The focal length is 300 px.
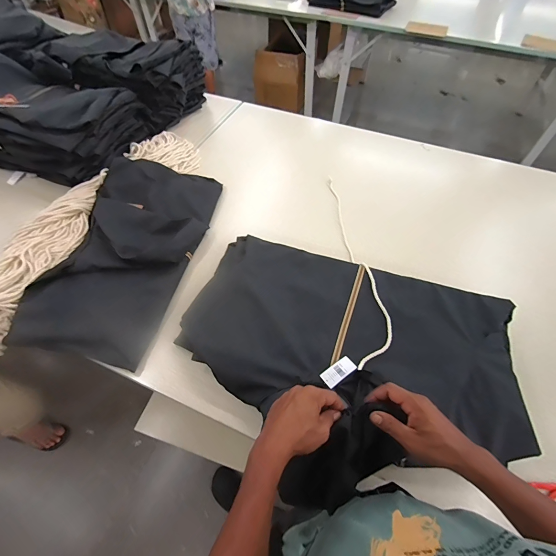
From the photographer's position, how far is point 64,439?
4.019 ft

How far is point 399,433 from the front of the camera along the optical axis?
0.40 meters

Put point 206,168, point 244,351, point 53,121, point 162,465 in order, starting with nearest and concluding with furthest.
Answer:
point 244,351 < point 53,121 < point 206,168 < point 162,465

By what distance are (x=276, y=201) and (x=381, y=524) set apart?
33.70 inches

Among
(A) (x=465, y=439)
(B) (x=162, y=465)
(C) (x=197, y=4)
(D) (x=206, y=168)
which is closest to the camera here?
(A) (x=465, y=439)

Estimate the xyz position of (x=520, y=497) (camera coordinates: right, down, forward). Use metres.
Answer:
(0.278, 0.252, 0.346)

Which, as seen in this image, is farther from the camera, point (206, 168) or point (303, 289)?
point (206, 168)

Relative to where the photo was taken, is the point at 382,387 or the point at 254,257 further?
the point at 254,257

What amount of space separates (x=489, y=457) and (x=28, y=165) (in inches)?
51.55

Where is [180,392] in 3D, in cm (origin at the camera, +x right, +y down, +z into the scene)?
(-20.7, 24.4, 64.3)

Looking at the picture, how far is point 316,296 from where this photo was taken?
69.8 centimetres

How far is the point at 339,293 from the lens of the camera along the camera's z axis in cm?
70.4

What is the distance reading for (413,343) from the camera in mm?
646

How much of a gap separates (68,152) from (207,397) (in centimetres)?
79.6

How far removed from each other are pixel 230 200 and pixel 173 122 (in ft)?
1.64

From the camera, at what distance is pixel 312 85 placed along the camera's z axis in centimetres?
245.0

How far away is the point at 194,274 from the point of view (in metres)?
0.79

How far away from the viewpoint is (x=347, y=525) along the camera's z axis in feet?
1.12

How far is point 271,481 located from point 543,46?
261.6 centimetres

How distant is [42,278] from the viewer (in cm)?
75.6

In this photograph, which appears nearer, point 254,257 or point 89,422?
point 254,257

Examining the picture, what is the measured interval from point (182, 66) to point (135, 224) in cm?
73.2

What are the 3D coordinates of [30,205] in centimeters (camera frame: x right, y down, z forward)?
(-79.9, -23.4, 97.7)
